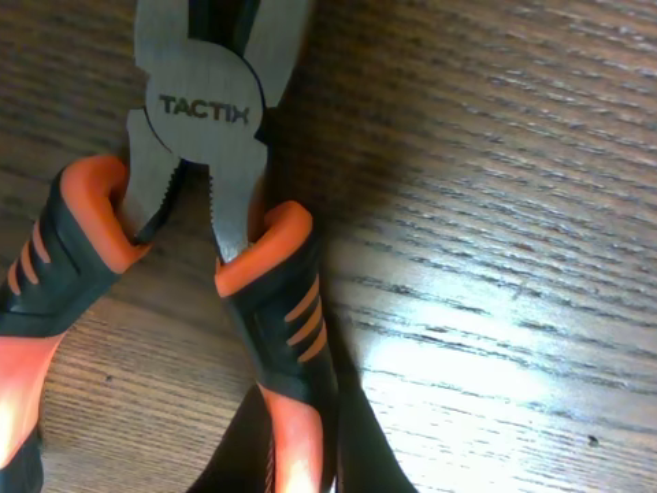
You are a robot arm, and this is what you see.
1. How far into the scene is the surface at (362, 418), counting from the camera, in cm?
7.6 cm.
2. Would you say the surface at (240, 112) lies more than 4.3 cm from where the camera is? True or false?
True.
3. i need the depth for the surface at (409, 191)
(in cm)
7.8 cm.
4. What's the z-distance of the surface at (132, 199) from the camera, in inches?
2.8 in.
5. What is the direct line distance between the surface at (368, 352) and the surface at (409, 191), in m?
0.035 m.
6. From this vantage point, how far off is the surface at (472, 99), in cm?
7.2 cm.
